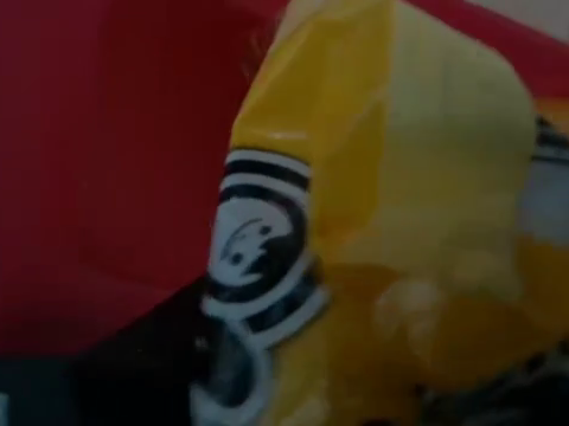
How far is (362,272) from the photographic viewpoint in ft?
0.191

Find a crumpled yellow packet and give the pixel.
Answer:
(410, 238)

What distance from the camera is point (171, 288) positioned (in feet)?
0.443

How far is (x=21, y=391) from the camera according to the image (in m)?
0.034

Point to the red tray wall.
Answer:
(32,167)

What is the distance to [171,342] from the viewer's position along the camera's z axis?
6.1 cm

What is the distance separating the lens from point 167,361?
57mm
